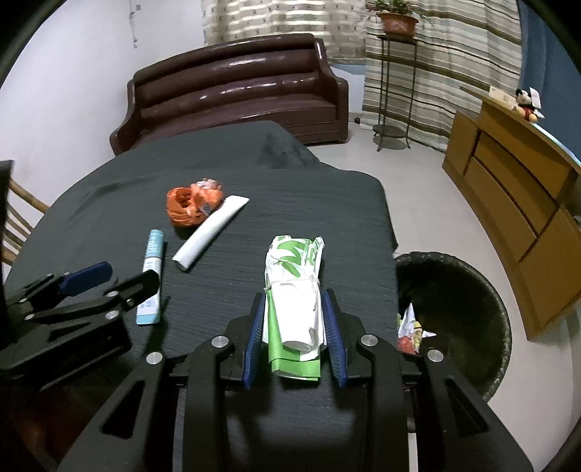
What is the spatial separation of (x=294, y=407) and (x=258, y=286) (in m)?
0.086

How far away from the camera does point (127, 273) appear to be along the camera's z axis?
0.168 meters

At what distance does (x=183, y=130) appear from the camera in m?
1.301

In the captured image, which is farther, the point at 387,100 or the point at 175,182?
the point at 387,100

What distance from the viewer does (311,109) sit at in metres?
1.386

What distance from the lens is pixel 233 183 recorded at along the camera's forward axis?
245 millimetres

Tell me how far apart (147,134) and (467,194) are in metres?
2.432

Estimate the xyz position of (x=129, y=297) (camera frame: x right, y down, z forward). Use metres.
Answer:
(-0.099, 0.032, 0.105)

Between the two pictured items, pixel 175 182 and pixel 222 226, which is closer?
pixel 222 226

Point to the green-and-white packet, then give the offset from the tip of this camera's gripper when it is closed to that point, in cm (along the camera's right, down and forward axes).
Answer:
(296,287), offset (0.0, -1.5, -1.8)

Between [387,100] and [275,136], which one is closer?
[275,136]

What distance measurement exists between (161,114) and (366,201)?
6.863 feet

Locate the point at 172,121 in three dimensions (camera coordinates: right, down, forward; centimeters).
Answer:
(-106.6, -107.7, 151.5)

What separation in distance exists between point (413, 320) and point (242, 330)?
0.332 metres

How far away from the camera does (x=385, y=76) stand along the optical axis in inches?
52.10

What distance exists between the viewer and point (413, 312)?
32.3 cm

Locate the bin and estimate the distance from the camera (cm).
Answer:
(454,320), 27.5 cm

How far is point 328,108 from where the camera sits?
1.390 meters

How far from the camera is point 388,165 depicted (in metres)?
1.392
